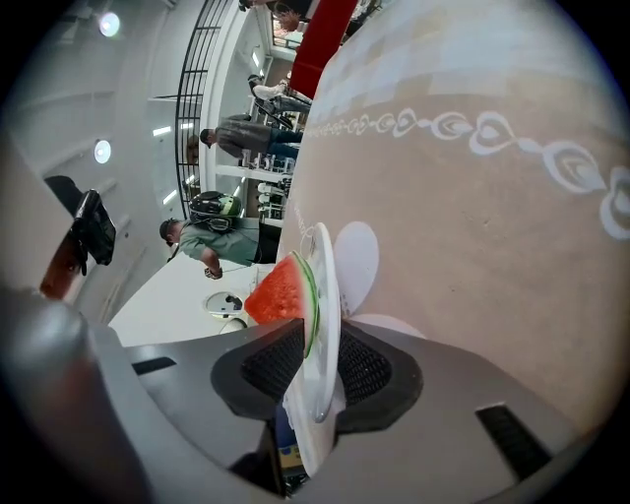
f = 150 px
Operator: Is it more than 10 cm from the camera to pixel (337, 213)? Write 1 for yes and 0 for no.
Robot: 1
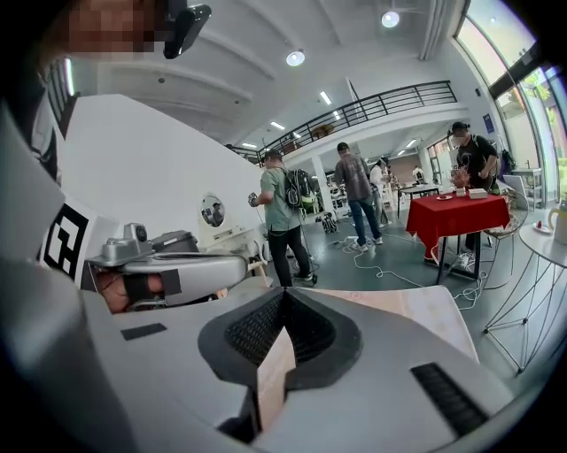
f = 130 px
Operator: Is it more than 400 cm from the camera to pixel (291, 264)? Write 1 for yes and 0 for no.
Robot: 0
